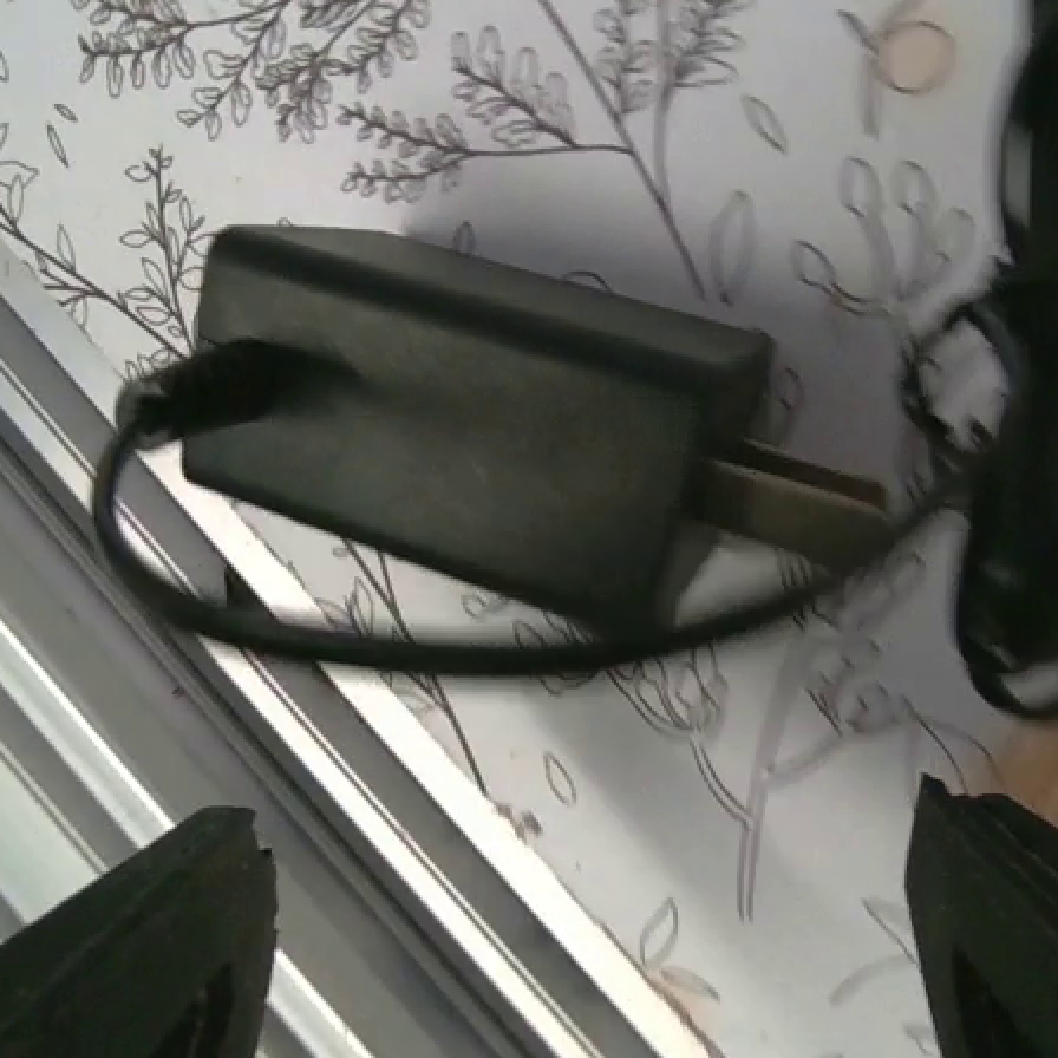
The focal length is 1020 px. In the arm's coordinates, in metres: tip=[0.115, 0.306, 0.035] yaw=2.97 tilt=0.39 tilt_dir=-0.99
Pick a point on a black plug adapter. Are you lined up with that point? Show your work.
Black plug adapter: pixel (471, 421)
Going straight down, the gripper lands at: (681, 737)
Error right in the picture ≈ -0.011 m
Error up in the picture ≈ 0.042 m
Picture right, in the arm's axes = (cos(yaw), sin(yaw)) = (cos(2.97), sin(2.97)) = (-0.985, 0.171)
Picture up, in the arm's axes = (-sin(yaw), cos(yaw)) = (-0.171, -0.985)
Move = error right × picture right + error up × picture up = -0.011 × (-0.985, 0.171) + 0.042 × (-0.171, -0.985) = (0.004, -0.043) m
Target = tip + move = (0.115, 0.306) + (0.004, -0.043) = (0.119, 0.263) m
Length of the move = √(0.004² + (-0.043)²) = 0.043 m
Lined up (within 0.02 m)? 0.043 ≥ 0.02, so no
